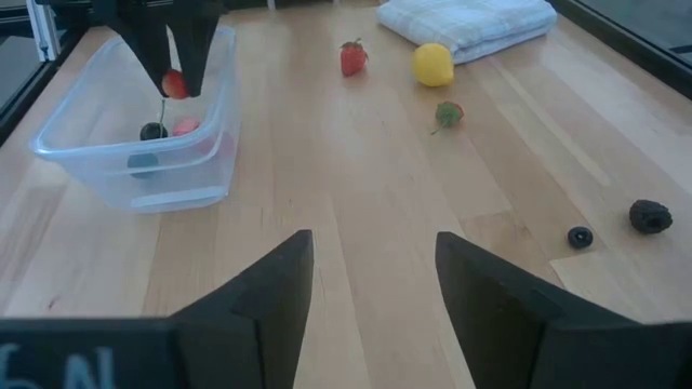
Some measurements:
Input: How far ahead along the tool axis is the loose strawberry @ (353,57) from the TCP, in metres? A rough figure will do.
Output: 0.33 m
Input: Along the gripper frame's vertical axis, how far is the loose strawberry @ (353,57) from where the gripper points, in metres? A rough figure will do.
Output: up by 0.06 m
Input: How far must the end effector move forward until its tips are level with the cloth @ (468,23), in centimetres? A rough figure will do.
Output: 35 cm
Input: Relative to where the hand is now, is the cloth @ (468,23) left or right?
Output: right
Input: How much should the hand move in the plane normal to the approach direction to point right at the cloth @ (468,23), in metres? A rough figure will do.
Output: right by 0.13 m, up by 0.10 m
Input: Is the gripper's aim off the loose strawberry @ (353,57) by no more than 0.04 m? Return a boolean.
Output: false
